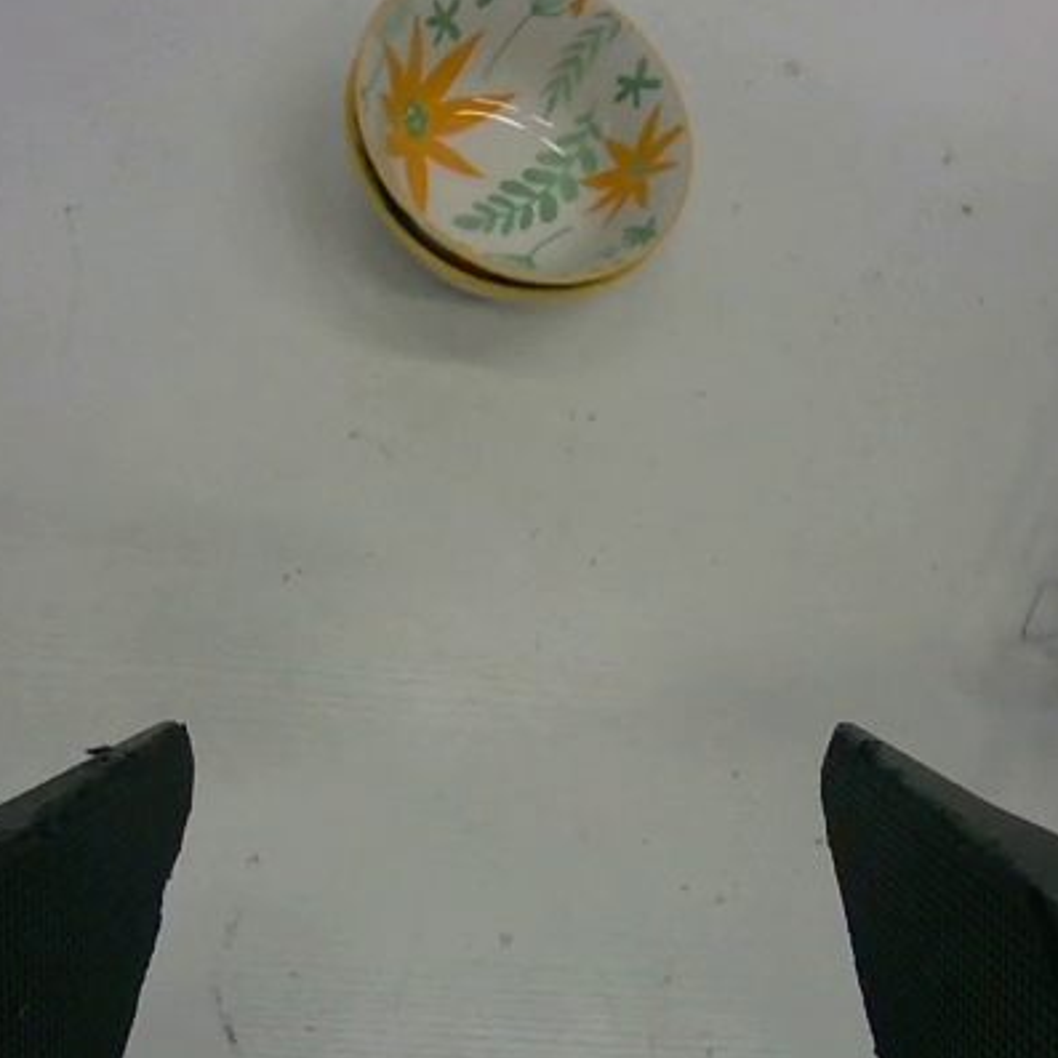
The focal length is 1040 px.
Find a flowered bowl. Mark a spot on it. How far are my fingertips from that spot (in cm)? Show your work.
Where the fingertips would meet: at (495, 793), depth ~ 14.8 cm
Flowered bowl: at (518, 134), depth ~ 40.0 cm
Forward = object depth - fingertip depth = 40.0 - 14.8 = 25.2 cm
Right of the fingertips ~ -0.5 cm
Down from the fingertips ~ -21.3 cm
Distance = sqrt(forward**2 + right**2 + down**2) = sqrt(25.2**2 + (-0.5)**2 + (-21.3)**2) = 33.0 cm
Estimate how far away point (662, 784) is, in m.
0.400
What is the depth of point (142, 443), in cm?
35.6
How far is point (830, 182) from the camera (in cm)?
47.3
